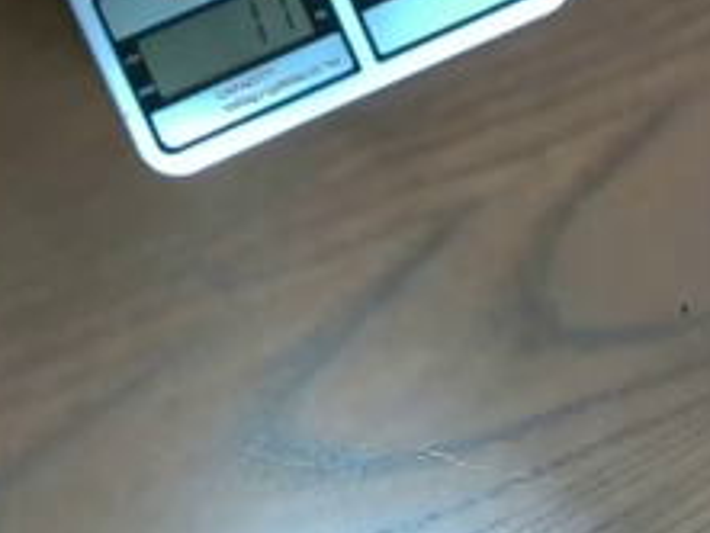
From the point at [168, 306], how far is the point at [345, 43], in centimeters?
10.0 cm
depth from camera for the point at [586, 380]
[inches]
13.6 in
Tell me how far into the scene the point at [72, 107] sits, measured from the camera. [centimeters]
32.8 cm
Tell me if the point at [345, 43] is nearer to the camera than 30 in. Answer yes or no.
yes
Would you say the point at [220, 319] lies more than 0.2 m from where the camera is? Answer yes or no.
yes
